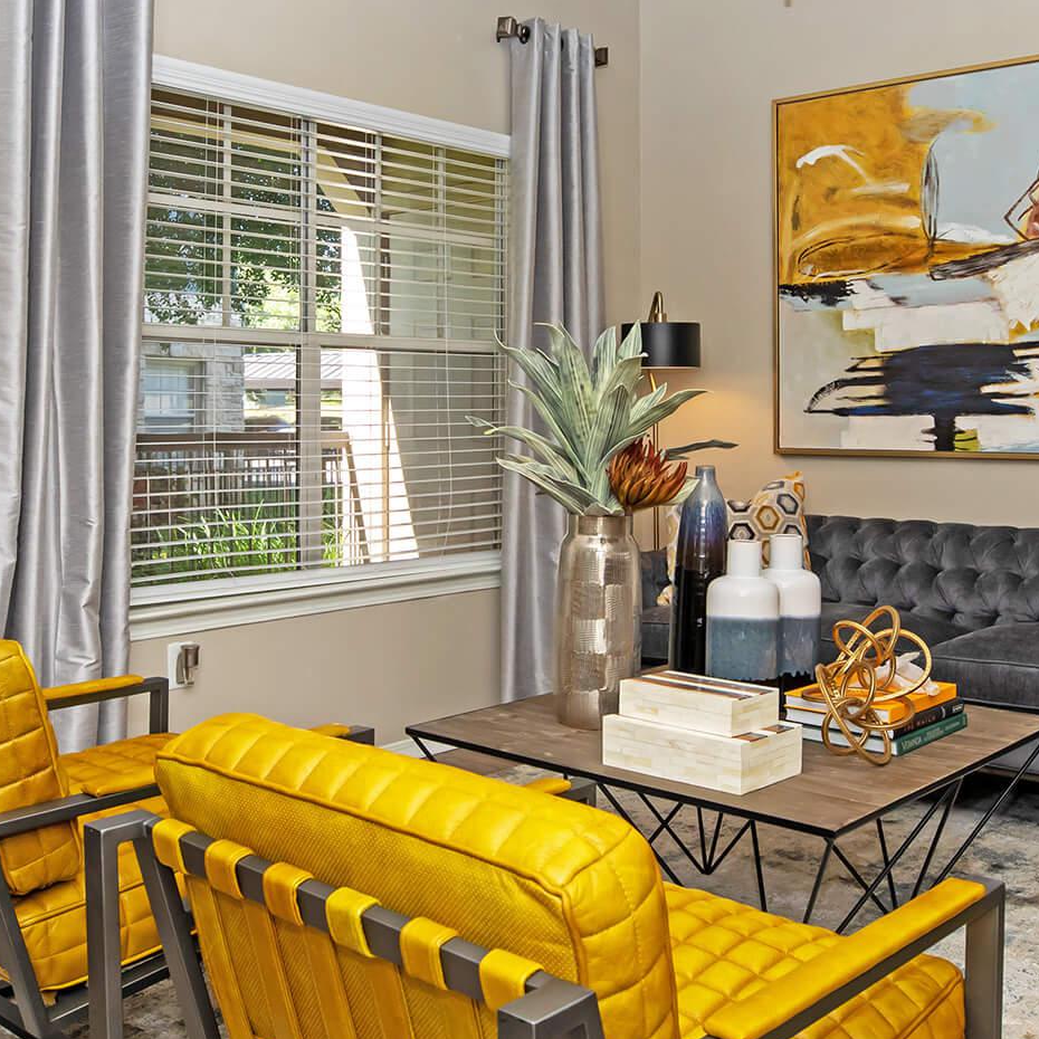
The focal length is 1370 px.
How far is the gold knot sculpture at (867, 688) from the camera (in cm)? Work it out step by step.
Edges: (893, 608), (830, 744)
Physical size ≈ 29.6 cm
Apparent size = √((893 − 830)² + (744 − 608)²) = 150 px
Distance from the camera = focal length × physical size / apparent size = 1370 × 29.6 / 150 = 270.3 cm
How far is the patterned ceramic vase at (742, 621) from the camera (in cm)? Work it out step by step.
Edges: (744, 538), (741, 681)
Physical size ≈ 29.5 cm
Apparent size = √((744 − 741)² + (681 − 538)²) = 143 px
Distance from the camera = focal length × physical size / apparent size = 1370 × 29.5 / 143 = 282.6 cm
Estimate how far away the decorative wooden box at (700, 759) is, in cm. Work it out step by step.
Edges: (602, 750), (801, 761)
Physical size ≈ 36.4 cm
Apparent size = √((801 − 602)² + (761 − 750)²) = 199 px
Distance from the camera = focal length × physical size / apparent size = 1370 × 36.4 / 199 = 250.6 cm
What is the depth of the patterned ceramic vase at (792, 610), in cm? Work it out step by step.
Edges: (786, 532), (806, 682)
Physical size ≈ 32.6 cm
Apparent size = √((806 − 786)² + (682 − 532)²) = 151 px
Distance from the camera = focal length × physical size / apparent size = 1370 × 32.6 / 151 = 295.8 cm
